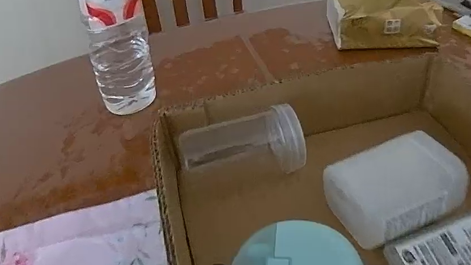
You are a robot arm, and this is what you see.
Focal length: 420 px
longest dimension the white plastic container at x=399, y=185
around 9.4 cm
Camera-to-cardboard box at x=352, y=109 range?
About 36.6 cm from the camera.
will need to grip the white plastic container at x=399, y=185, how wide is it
The white plastic container at x=399, y=185: about 6.4 cm.
